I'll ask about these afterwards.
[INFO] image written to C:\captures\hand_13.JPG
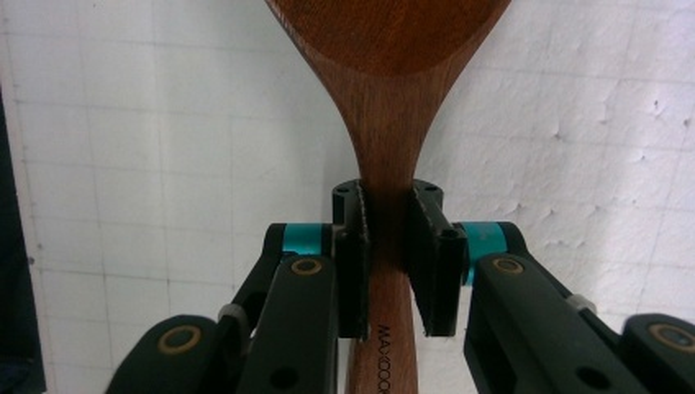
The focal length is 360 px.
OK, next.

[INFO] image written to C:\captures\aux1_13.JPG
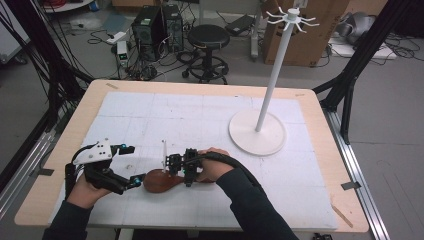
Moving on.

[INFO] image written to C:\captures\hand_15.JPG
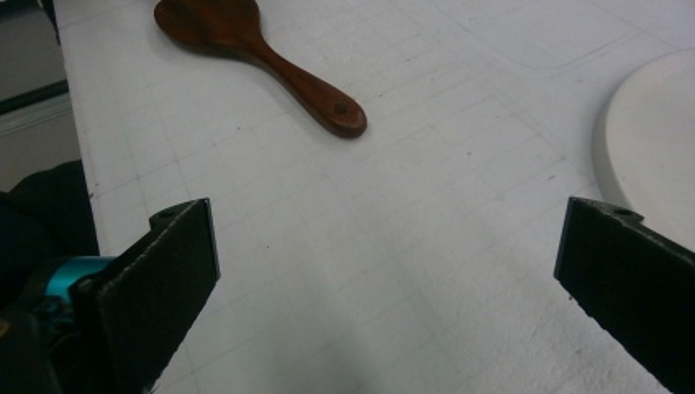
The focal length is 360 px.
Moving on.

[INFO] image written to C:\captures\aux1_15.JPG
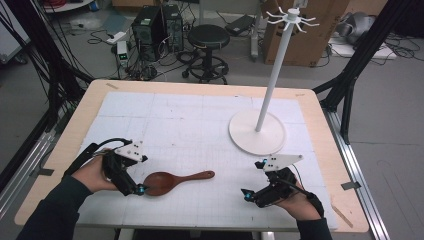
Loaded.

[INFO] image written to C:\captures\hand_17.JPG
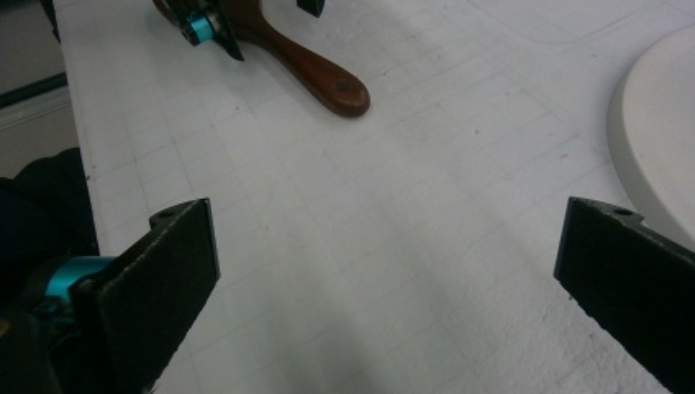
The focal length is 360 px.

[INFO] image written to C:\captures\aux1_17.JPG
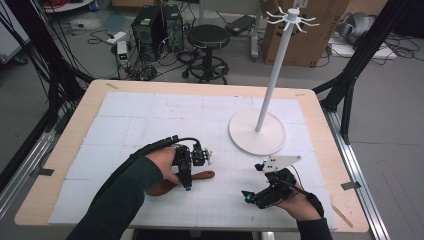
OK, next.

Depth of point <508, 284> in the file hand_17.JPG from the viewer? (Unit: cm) roughly 14.9 cm
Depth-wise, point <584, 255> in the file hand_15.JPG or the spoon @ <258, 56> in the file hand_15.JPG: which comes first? point <584, 255> in the file hand_15.JPG
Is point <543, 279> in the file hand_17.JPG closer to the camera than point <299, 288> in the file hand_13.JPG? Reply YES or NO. NO
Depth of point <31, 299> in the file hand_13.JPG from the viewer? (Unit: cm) roughly 13.1 cm
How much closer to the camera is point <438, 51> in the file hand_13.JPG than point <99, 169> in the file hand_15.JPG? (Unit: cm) 13.6 cm
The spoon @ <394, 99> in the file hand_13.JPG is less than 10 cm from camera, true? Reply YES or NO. YES
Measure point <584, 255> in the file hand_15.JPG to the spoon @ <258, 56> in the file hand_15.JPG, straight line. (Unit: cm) roughly 22.4 cm
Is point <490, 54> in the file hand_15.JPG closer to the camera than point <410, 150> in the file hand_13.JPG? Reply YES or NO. NO
